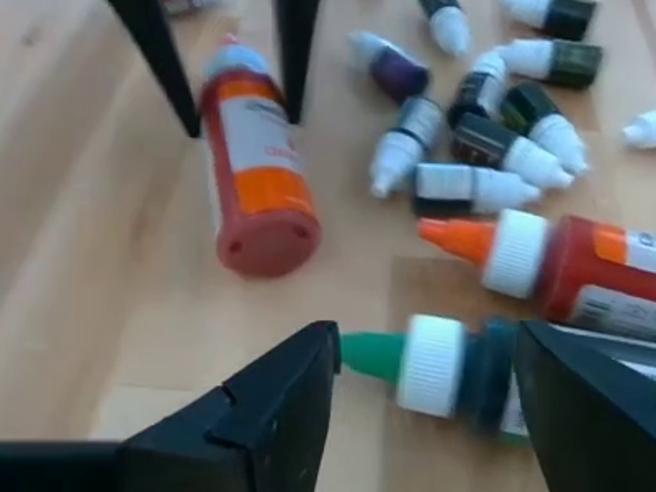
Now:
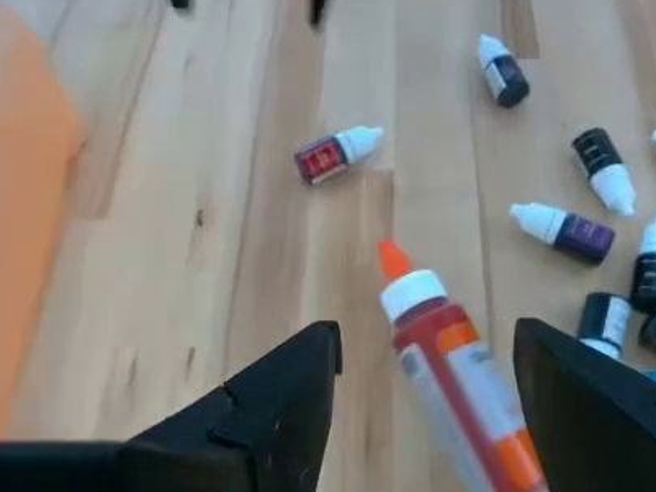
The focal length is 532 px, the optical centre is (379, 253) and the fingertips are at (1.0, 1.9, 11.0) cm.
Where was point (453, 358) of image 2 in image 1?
[223, 104]
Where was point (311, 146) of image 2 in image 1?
out of view
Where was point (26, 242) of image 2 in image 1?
out of view
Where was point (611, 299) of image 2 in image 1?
[421, 100]
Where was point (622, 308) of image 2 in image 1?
[436, 113]
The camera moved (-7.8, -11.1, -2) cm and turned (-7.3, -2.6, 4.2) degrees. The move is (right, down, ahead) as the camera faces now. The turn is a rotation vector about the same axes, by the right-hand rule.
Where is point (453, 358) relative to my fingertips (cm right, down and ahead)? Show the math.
Match in image 1: (223, 104)
Lens distortion: small
With the camera's turn undone = (223, 104) rotated by (7.3, 2.6, -4.2) degrees = (229, 42)
Disparity in y = 42 - 358 = -316 px
Pixels from centre = 42 - 253 = -211 px
Depth = (focal length × move down - pixels from centre × move ahead) / disparity = (532 × (-11.1) - (-211) × (-2)) / (-316) = (-5905.2 - 422) / (-316) = -6327.2 / (-316) = 20.0 cm
Right of the camera = (x - centre x) × depth / focal length = (453 - 379) × 20.0 / 532 = 2.8 cm
Down from the camera = (y - centre y) × depth / focal length = (358 - 253) × 20.0 / 532 = 3.9 cm
Offset = (right, down, depth) - fingertips = (2.8, 3.9, 20.0) - (1.0, 1.9, 11.0) = (1.8, 2.0, 9.0) cm
Between the fingers? no
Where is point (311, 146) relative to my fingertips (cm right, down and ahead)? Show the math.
Match in image 1: out of view, so can't triangulate
Depth by eye ≈ 27.4 cm
Right of the camera = (x - centre x) × depth / focal length = (311 - 379) × 27.4 / 532 = -3.5 cm
Down from the camera = (y - centre y) × depth / focal length = (146 - 253) × 27.4 / 532 = -5.5 cm
Offset = (right, down, depth) - fingertips = (-3.5, -5.5, 27.4) - (1.0, 1.9, 11.0) = (-4.5, -7.4, 16.4) cm
Between the fingers? no
